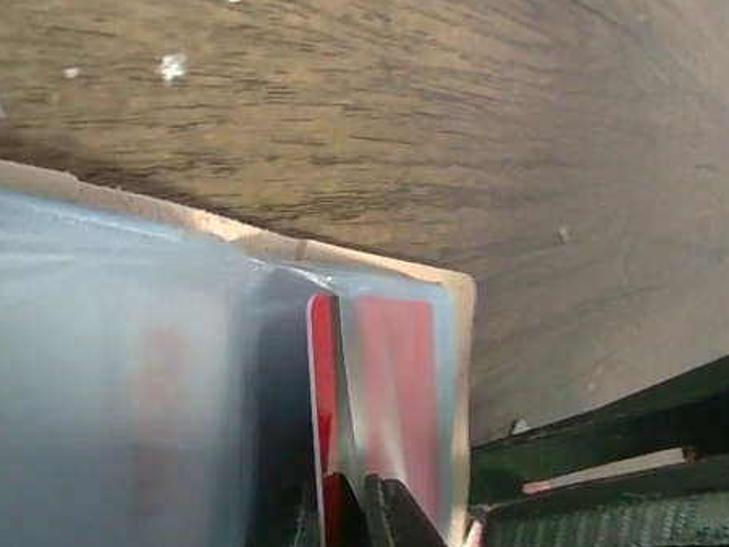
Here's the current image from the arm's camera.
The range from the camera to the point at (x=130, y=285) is 77 mm.
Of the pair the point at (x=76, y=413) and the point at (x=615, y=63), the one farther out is the point at (x=615, y=63).
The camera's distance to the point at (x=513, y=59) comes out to 174 mm.
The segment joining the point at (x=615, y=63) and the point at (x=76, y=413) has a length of 235 mm.
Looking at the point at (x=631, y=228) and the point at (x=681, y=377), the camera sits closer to the point at (x=681, y=377).
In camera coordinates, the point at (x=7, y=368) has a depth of 64 mm.
